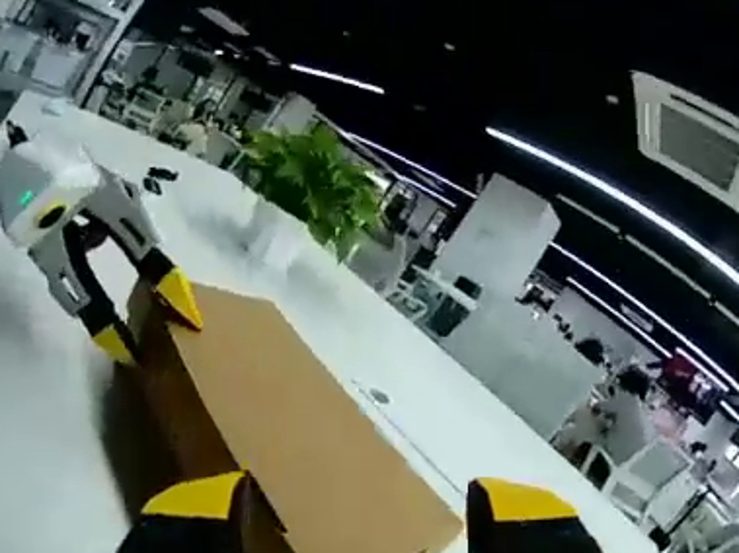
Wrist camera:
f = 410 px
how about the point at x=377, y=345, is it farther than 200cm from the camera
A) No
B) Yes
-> A) No
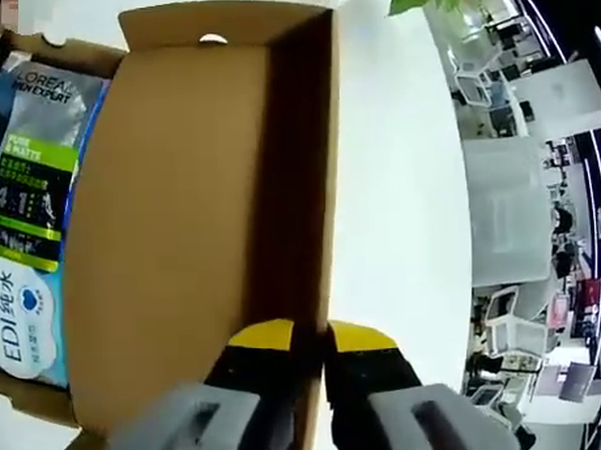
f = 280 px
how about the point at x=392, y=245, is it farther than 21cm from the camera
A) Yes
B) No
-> A) Yes
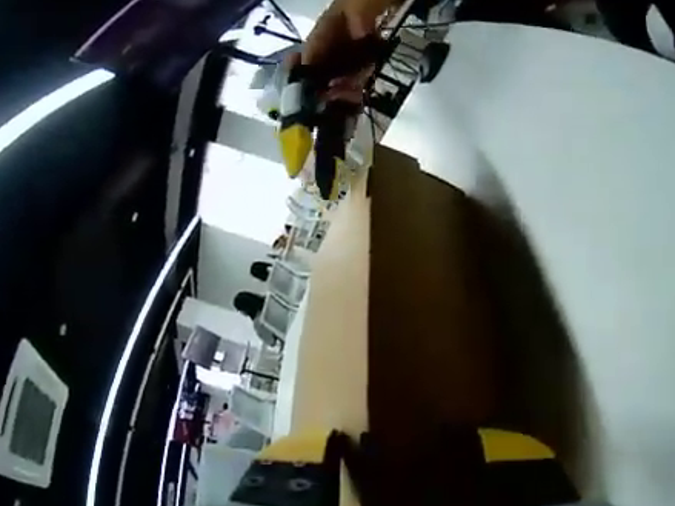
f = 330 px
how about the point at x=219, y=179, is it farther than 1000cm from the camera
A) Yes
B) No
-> B) No
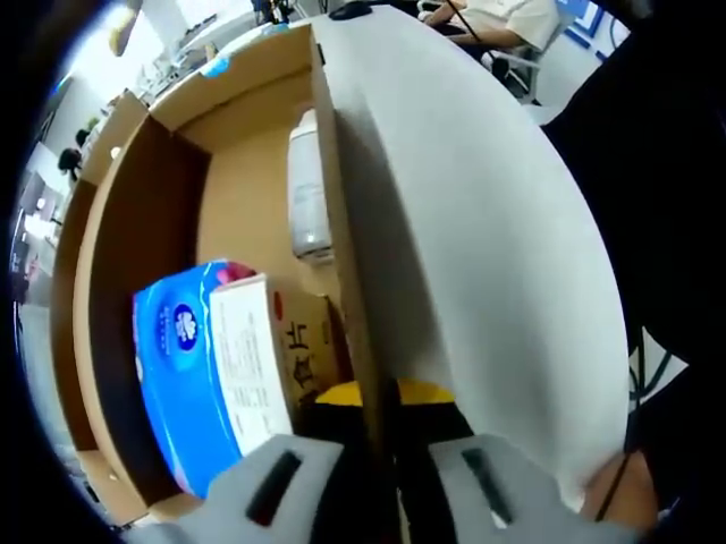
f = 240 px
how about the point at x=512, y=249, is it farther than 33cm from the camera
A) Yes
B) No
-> B) No
